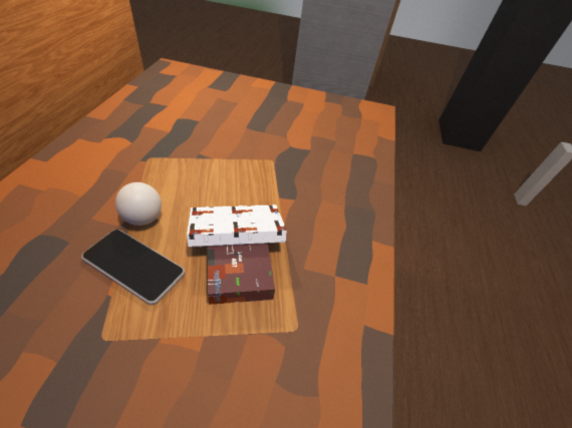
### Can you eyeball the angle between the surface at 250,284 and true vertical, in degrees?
90°

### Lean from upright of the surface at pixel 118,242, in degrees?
90°

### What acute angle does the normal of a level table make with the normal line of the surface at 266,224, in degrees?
20°

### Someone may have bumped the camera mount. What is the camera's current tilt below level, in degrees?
45°

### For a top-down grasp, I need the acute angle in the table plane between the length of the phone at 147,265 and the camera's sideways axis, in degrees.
29°

